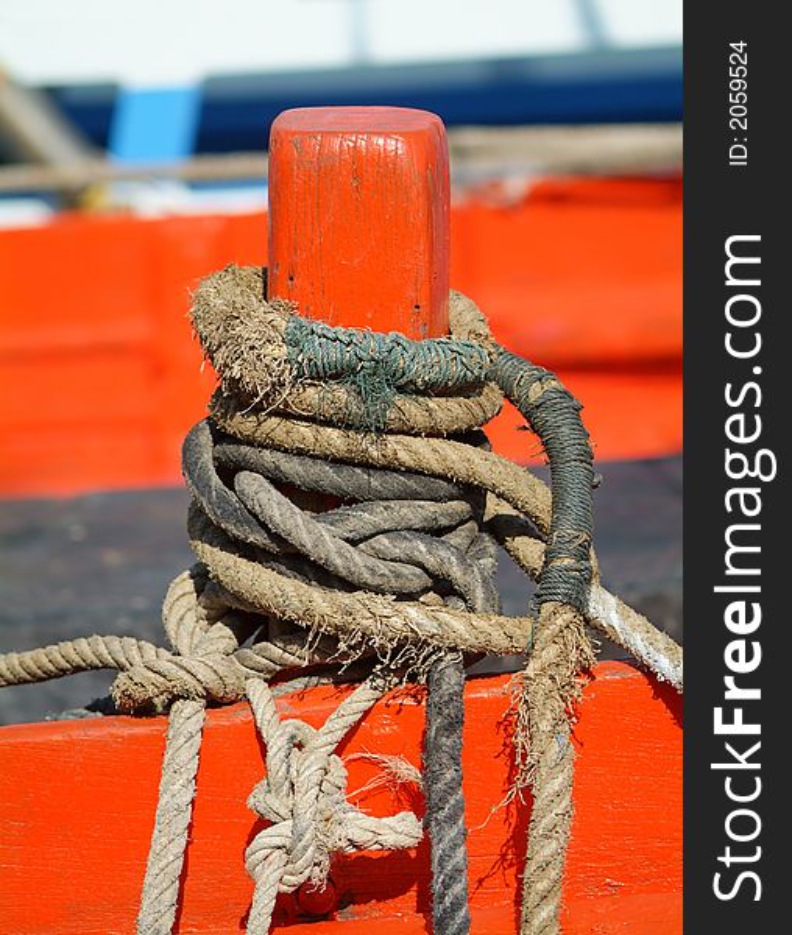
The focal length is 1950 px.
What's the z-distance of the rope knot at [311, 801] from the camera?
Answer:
I'd say 1.46 metres.
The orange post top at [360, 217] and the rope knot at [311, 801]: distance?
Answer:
Best guess: 0.45 metres.
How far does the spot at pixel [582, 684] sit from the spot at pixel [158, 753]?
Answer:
approx 0.34 metres
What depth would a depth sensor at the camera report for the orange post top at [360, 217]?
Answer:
Approximately 1.53 metres.
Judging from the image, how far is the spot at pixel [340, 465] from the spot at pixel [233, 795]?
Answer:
My estimate is 0.28 metres.
